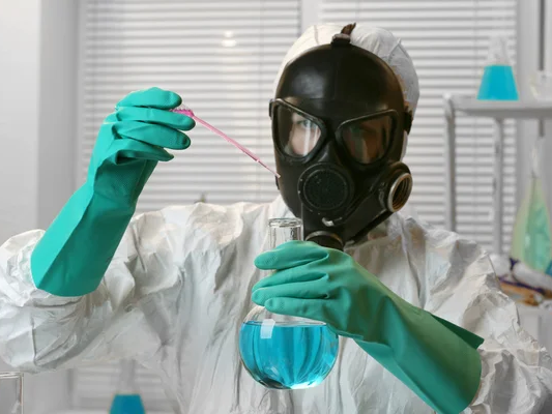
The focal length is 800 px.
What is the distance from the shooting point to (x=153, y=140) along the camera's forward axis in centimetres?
123

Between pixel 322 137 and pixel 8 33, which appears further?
pixel 8 33

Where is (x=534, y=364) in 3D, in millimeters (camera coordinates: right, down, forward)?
(464, 283, 1437)

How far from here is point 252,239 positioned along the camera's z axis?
167cm

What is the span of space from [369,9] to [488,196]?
0.84 meters

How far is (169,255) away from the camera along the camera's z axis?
63.8 inches

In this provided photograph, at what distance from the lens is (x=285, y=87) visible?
1529mm

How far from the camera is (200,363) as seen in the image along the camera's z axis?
62.4 inches

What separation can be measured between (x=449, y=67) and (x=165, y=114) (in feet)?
6.64

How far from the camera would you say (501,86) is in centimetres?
241

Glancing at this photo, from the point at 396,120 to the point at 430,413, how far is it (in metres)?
0.55

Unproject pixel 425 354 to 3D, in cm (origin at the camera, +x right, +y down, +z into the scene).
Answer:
(22, 22, 120)

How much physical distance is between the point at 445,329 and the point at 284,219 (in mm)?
383

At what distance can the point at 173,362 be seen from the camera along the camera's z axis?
5.34 feet

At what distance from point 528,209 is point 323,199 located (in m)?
1.33

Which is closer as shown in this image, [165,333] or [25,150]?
[165,333]

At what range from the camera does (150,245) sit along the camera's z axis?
1612 millimetres

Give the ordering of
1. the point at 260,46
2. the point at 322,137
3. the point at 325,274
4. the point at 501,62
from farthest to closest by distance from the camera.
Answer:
the point at 260,46 → the point at 501,62 → the point at 322,137 → the point at 325,274

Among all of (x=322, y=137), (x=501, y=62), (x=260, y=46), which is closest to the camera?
(x=322, y=137)

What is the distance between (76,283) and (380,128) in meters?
0.61

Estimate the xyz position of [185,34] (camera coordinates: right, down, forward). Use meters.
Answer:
(-0.35, -0.67, 3.13)

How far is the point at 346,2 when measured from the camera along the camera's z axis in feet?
10.0

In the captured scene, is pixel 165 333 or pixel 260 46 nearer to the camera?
pixel 165 333
